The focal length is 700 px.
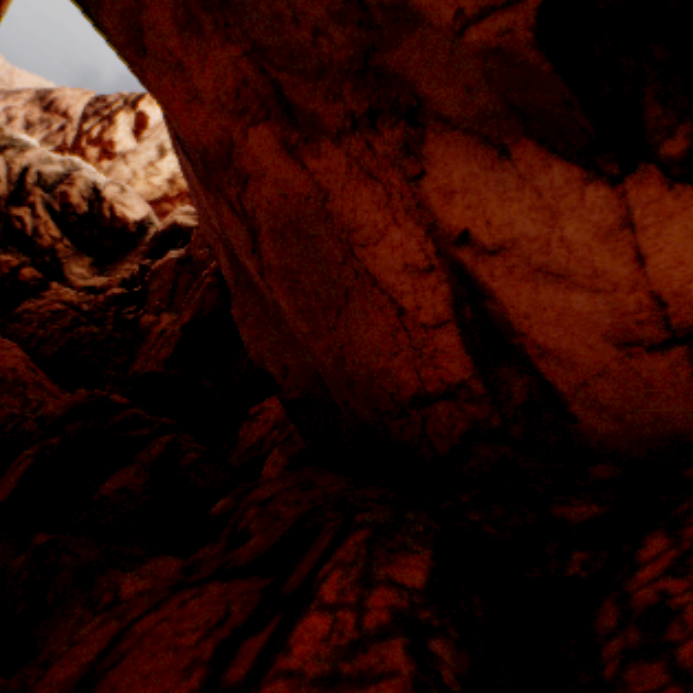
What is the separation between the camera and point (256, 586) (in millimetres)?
6462

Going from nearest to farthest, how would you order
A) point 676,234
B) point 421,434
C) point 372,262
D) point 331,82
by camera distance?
1. point 676,234
2. point 331,82
3. point 372,262
4. point 421,434

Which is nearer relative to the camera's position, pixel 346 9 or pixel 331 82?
pixel 346 9

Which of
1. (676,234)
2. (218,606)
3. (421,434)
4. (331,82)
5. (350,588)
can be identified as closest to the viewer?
(350,588)

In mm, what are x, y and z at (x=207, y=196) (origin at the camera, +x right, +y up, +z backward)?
(-2082, 2269, -10610)

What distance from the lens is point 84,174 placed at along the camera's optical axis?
1486 inches

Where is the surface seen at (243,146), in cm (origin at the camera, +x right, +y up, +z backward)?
(-126, 247, -863)

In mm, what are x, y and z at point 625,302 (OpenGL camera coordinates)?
(2536, 406, -6327)

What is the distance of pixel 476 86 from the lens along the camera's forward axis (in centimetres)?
590

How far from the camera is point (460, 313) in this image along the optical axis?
788 cm

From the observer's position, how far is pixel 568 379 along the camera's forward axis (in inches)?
290

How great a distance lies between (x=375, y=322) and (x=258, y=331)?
4.53 meters

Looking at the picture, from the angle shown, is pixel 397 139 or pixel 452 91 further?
pixel 397 139

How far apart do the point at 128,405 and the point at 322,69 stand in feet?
47.4

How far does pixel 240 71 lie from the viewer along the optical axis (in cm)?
762

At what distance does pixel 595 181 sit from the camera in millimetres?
5976

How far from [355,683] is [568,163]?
4418 mm

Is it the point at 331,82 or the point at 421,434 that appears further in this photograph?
the point at 421,434

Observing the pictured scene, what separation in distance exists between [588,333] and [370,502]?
3038 mm

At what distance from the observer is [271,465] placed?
14326 mm

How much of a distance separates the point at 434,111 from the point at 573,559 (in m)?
4.08

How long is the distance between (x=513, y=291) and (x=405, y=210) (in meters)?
1.45

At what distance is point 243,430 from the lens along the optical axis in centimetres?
2175
